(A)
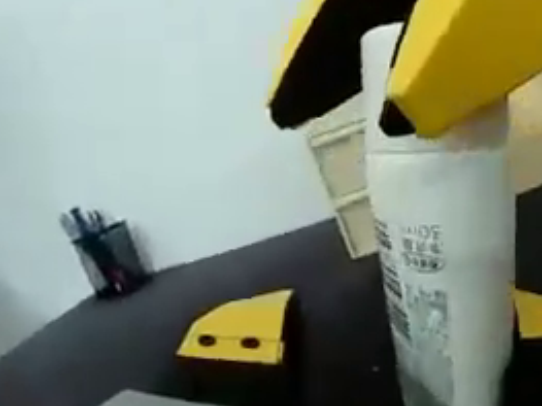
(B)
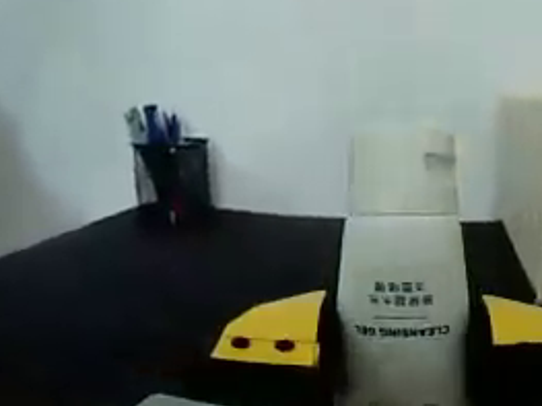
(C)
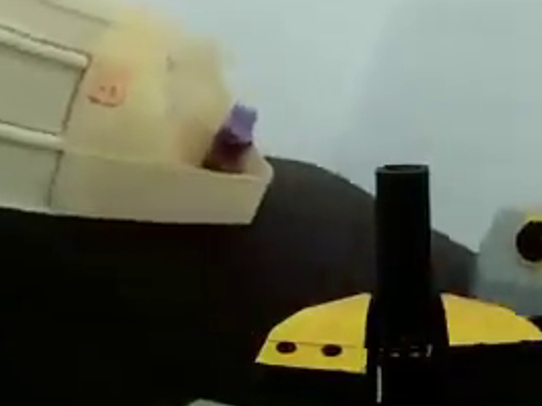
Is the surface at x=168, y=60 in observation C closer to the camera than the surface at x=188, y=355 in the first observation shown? No.
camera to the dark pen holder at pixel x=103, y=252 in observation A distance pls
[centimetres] 63.6 cm.
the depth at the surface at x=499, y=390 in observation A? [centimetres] 7.6 cm.
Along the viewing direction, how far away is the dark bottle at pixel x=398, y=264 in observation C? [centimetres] 11.1 cm.
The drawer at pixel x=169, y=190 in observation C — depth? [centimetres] 36.5 cm.
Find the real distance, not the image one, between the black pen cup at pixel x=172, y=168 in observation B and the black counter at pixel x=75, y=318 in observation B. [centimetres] 24.6 cm.
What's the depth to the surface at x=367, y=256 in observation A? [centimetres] 40.7 cm.
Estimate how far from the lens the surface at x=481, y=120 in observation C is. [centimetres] 62.5 cm.
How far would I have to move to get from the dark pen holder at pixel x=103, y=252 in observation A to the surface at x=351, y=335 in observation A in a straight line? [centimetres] 47.4 cm.
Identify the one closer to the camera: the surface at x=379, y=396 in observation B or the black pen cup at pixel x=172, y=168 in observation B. The surface at x=379, y=396 in observation B.
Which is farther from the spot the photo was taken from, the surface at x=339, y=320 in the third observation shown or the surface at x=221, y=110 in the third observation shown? The surface at x=221, y=110 in the third observation shown.
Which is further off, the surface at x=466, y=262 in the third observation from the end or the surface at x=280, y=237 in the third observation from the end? The surface at x=280, y=237 in the third observation from the end.
